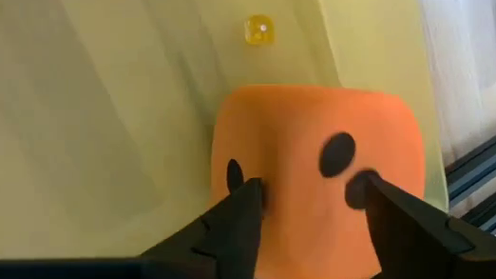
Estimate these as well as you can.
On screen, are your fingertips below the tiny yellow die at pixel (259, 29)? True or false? True.
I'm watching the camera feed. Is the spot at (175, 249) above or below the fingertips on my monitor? The spot at (175, 249) appears below the fingertips in the 2D image.
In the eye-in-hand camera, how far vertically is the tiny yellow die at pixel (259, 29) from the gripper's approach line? 2.1 inches up.
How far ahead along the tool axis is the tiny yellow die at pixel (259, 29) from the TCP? The tiny yellow die at pixel (259, 29) is 3.6 inches ahead.
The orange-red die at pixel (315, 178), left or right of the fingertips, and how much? It's 0.1 inches to the left.
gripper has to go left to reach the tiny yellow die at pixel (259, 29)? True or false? true
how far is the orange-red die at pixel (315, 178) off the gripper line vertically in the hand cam 0.3 inches up relative to the gripper axis.
